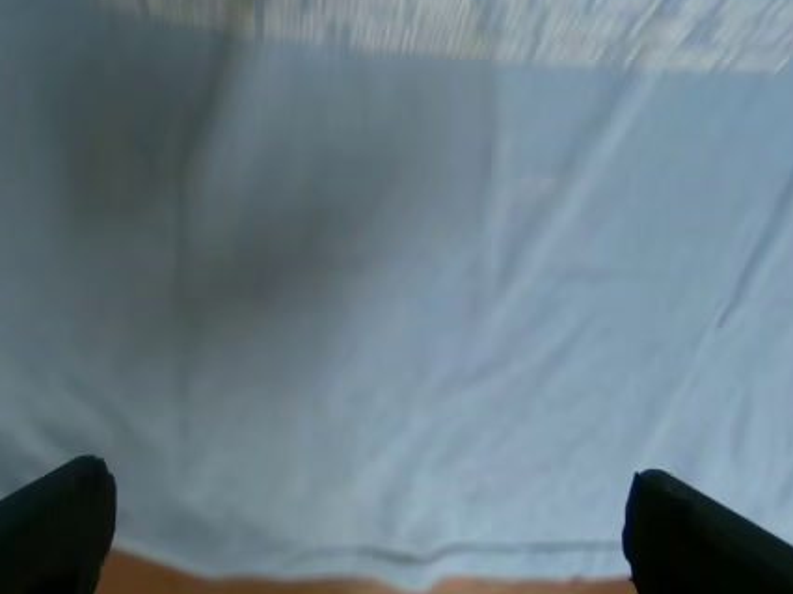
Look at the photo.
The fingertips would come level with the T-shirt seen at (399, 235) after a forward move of 132 mm.
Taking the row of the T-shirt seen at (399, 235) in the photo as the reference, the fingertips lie below it.
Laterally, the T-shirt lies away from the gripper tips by 10 mm right.
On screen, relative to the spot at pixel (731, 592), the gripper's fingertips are higher.
